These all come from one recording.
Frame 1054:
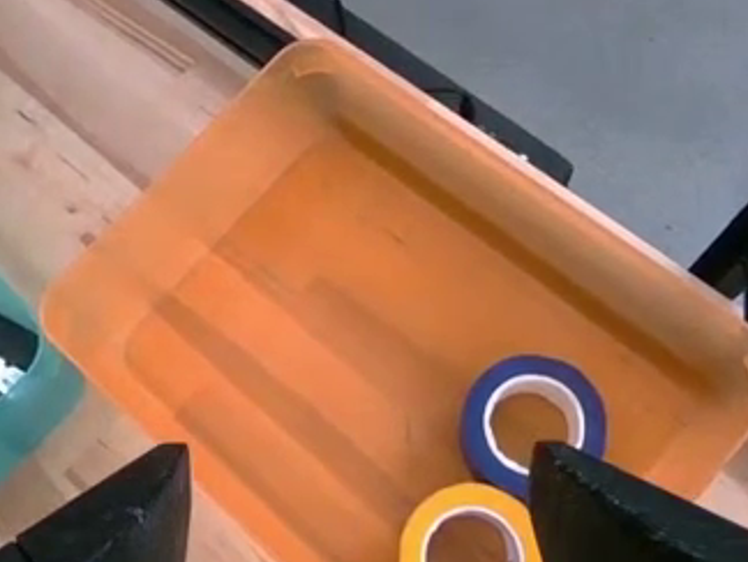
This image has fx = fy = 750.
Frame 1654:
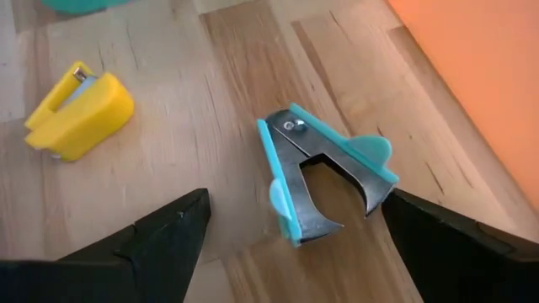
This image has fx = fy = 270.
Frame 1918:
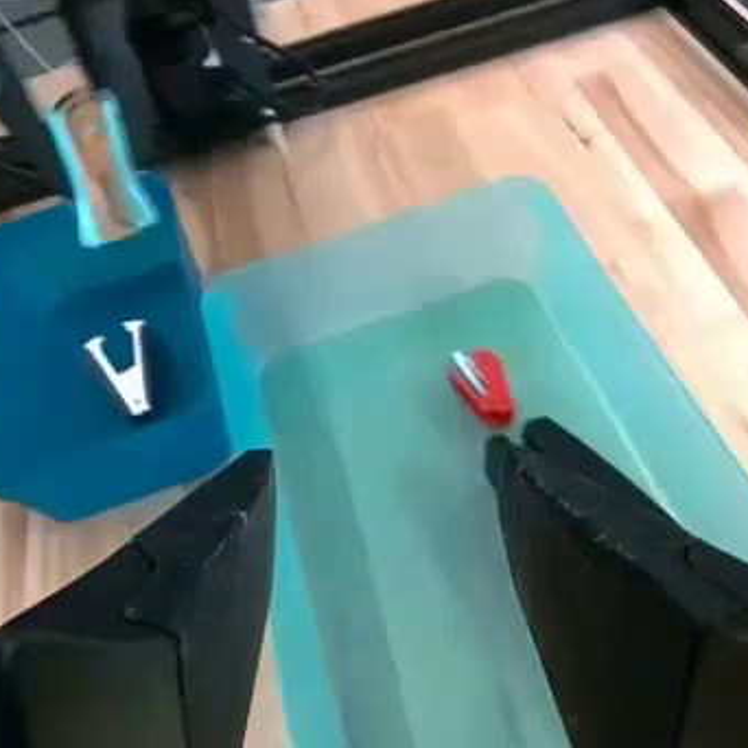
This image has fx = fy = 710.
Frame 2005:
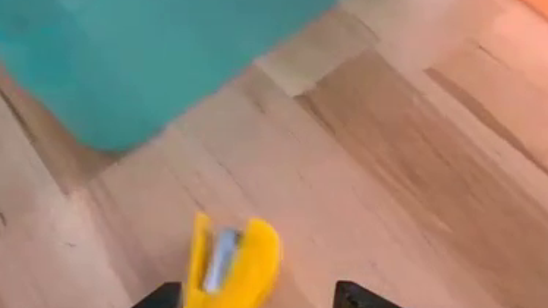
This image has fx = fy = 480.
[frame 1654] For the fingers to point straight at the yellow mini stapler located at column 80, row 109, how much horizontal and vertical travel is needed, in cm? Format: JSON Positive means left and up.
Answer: {"left_cm": 8.2, "up_cm": 3.5}
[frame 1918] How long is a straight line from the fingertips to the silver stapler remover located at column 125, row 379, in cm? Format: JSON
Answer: {"estimate_cm": 32.8}
